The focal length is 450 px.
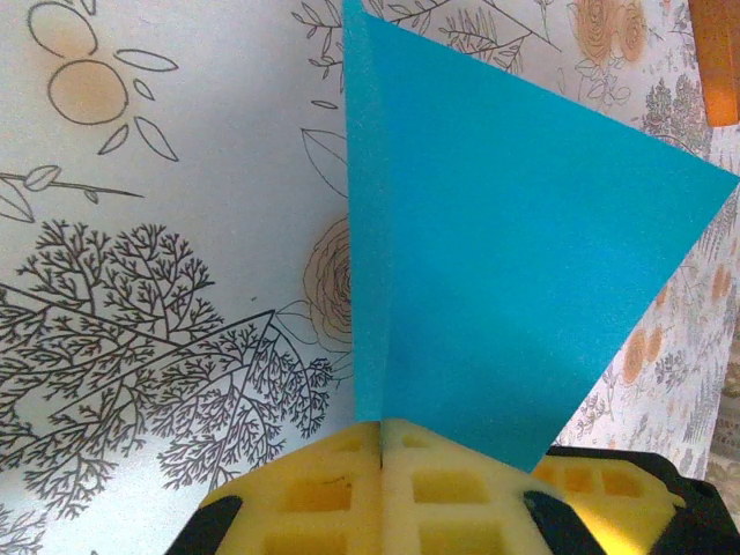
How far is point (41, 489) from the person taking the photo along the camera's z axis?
0.086m

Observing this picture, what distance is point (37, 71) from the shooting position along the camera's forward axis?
7.6 cm

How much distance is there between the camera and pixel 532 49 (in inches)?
6.76

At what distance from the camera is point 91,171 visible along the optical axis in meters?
0.084

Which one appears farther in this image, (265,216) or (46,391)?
(265,216)

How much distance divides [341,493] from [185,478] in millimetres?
53

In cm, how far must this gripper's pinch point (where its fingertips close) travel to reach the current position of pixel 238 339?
4.3

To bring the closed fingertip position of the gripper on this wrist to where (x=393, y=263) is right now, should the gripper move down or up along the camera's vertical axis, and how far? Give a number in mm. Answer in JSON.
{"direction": "up", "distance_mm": 38}

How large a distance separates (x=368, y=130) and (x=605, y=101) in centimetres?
16.6

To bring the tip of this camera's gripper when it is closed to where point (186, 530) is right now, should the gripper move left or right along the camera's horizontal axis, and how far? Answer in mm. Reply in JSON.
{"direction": "left", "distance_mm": 26}

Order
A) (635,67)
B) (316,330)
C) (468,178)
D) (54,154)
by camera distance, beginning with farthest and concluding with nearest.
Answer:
(635,67)
(316,330)
(468,178)
(54,154)

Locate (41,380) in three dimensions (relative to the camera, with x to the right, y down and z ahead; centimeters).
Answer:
(-6.2, 1.9, 8.3)

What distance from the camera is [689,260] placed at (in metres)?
0.364

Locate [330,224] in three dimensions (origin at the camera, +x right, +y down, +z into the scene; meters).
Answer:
(-0.012, -0.014, 0.122)

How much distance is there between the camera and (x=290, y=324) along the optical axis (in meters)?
0.118

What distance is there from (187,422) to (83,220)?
0.164ft

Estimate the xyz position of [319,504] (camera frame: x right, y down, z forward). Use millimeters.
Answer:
(-9, 37, 73)

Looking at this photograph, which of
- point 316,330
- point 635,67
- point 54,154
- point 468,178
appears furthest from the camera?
point 635,67

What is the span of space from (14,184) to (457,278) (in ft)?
0.288

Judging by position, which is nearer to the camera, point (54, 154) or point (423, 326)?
point (54, 154)

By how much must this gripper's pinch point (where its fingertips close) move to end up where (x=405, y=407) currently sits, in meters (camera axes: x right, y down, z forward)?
(0.006, -0.002, 0.020)

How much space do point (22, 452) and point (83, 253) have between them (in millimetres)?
39

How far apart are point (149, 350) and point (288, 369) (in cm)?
3.6

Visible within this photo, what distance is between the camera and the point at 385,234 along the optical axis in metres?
0.110

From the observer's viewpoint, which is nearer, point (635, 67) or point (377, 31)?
point (377, 31)

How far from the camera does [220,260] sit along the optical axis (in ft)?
0.338

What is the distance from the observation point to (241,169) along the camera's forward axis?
103 mm
